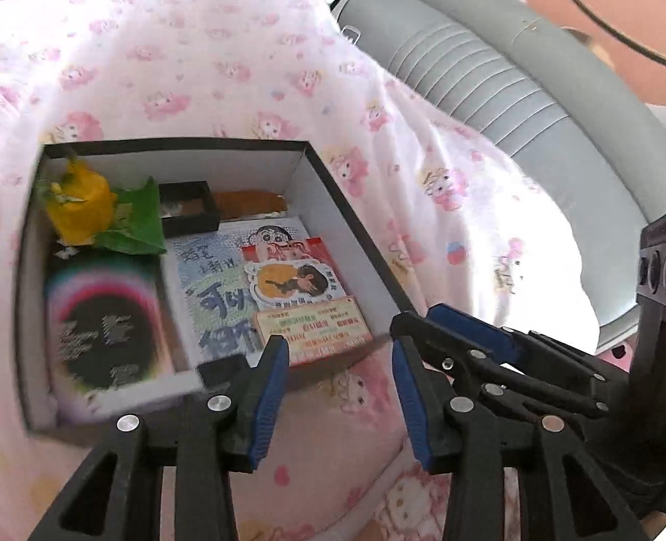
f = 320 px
Taking depth into account, what's the distance between the spot at pixel <305, 282> and the spot at pixel <539, 404>?
about 244 mm
Taking depth into account, what's the distance between the spot at pixel <78, 241> and the spot at pixel <525, 236>?
about 555 mm
Taking depth into account, what's the distance between the spot at pixel <574, 381> and the spot at pixel <425, 434>?
about 83 mm
What's the depth of the spot at pixel <333, 267> in this frame?
about 328 mm
Depth estimate for the spot at pixel <78, 241>, please.
about 199 mm
What's the camera depth reading for the spot at pixel <574, 381>?
about 98 mm
Now determine: the spot at pixel <305, 282> or the spot at pixel <425, 434>, which is farther from the camera?
the spot at pixel <305, 282>
